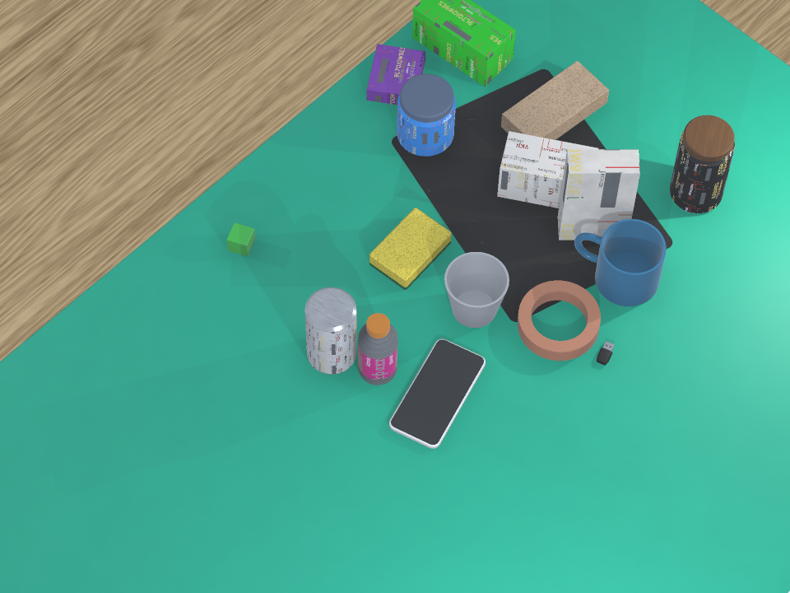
If I'm looking through this camera, how far away is the cup seen at (476, 287), in metres? Round it. Answer in JSON. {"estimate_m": 3.0}
Can you tell how far the box seen at (597, 190) is from the camera, in metres? Round it. Answer in JSON. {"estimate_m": 3.0}
If I'm looking through this camera, how far away is the spot at (138, 189), in metres? Round it. Answer in JSON. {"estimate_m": 4.1}
Could you figure out which of the spot at (251, 235) and the spot at (377, 16) is farther away? Answer in JSON. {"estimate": "spot at (377, 16)"}
Find the distance between the box seen at (597, 190) and the cup seen at (476, 287). I need it in metres. Round it. Answer in JSON. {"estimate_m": 0.2}
Next, the distance between the spot at (251, 235) and the spot at (377, 16). I need it in metres. Round it. Answer in JSON. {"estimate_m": 1.3}
